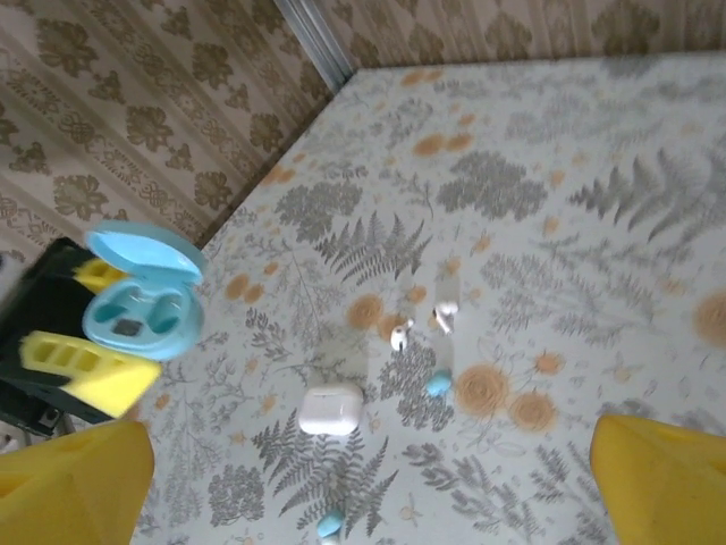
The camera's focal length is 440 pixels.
Q: ok so pixel [3, 140] and pixel [370, 299], which one is further away from the camera in this shot
Tell me briefly.
A: pixel [3, 140]
Q: I'd like the distance from the camera to pixel [261, 491]. I need it in centimetres. Tell me briefly.
A: Estimated at 38.5 cm.
Q: Tell me the distance from the viewpoint to pixel [693, 147]. I need it in centimetres. Tell me briefly.
A: Roughly 37.2 cm from the viewpoint.
Q: Identify whichever of pixel [324, 153] and pixel [335, 204] lies farther from the camera. Tell me briefly.
A: Pixel [324, 153].
Q: If I'm looking through this camera, how far away is pixel [448, 92] in centimetres? Tell me briefly.
A: It's roughly 60.5 cm from the lens.
Q: Now find how far pixel [335, 204] is from pixel [324, 153]. I need it in centimetres. Tell me briefly.
A: Just about 13.3 cm.
